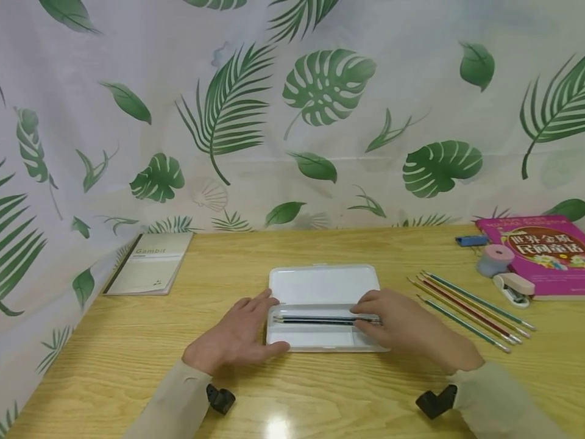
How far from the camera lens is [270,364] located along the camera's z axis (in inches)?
19.46

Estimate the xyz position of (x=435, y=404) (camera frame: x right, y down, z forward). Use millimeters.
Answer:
(174, 250, 403)

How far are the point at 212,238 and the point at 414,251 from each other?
1.511 ft

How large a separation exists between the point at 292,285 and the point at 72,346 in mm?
424

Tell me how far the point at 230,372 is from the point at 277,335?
3.81 inches

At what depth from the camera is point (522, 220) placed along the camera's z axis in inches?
28.41

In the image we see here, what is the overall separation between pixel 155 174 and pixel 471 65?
1.984ft

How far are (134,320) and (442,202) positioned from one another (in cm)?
68.0

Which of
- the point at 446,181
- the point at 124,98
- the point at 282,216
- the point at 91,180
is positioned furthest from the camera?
the point at 282,216

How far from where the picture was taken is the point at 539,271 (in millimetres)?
607

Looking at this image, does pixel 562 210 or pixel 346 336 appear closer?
pixel 346 336

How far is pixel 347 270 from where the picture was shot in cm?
60.7

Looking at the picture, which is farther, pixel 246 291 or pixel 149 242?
pixel 149 242

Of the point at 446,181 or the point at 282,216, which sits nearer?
the point at 446,181

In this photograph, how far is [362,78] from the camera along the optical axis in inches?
20.56

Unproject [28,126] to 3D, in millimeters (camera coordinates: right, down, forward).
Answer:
(-411, -161, 457)

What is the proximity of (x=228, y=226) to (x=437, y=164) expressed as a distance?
0.474 metres

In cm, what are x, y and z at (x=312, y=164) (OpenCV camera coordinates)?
(3.8, -12.0, 63.1)

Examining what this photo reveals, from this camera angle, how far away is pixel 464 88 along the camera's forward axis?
528 millimetres

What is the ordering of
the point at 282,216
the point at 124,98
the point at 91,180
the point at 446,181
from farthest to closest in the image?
the point at 282,216, the point at 446,181, the point at 91,180, the point at 124,98

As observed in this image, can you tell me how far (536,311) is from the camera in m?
0.549

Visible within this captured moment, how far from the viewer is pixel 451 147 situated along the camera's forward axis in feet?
1.988

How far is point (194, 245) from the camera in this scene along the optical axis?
0.746 m
